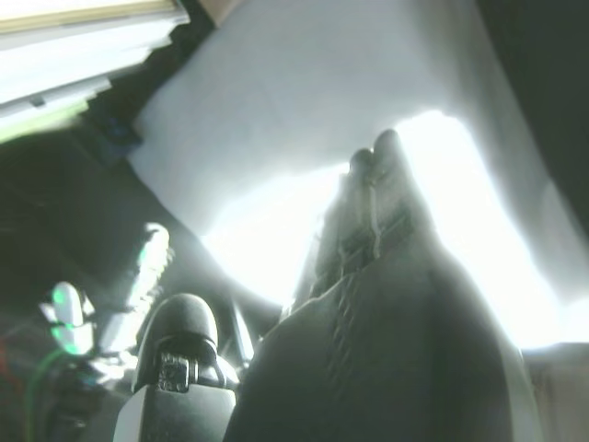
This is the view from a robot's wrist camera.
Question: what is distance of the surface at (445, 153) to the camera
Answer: Around 0.338 m.

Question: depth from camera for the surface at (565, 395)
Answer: About 1.594 m from the camera.

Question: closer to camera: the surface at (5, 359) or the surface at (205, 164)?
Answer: The surface at (205, 164) is nearer the lens.

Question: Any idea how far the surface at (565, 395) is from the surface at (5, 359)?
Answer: I get 2.316 m.

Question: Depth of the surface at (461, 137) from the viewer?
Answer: 0.323 m from the camera.

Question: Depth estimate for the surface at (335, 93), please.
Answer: Roughly 0.332 m.

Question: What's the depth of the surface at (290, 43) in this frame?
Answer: It's roughly 0.319 m from the lens.

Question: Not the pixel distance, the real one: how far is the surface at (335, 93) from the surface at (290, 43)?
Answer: Just about 0.068 m.

